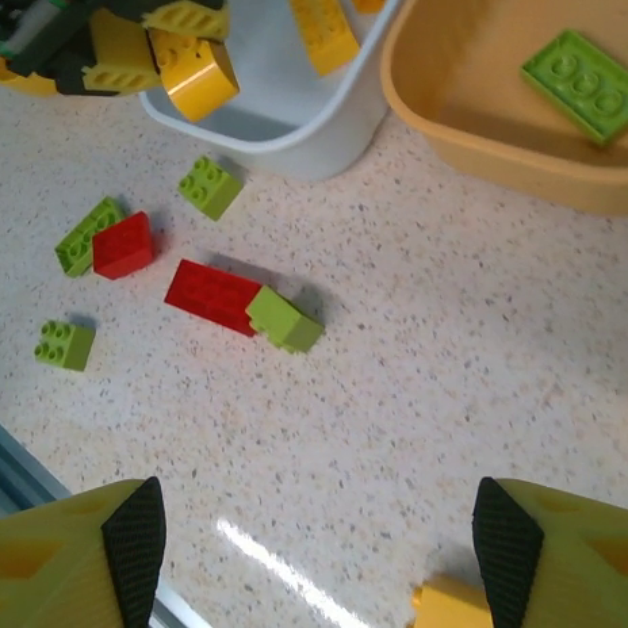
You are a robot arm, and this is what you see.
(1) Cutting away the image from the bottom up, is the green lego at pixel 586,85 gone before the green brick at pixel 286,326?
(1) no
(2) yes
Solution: 1
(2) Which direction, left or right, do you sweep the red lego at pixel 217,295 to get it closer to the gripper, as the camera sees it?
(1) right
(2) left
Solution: 1
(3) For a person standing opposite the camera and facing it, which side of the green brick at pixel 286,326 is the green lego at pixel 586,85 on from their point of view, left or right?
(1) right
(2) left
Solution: 2
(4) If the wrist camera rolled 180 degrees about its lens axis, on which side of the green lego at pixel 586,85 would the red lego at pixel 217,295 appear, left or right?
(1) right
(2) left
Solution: 1
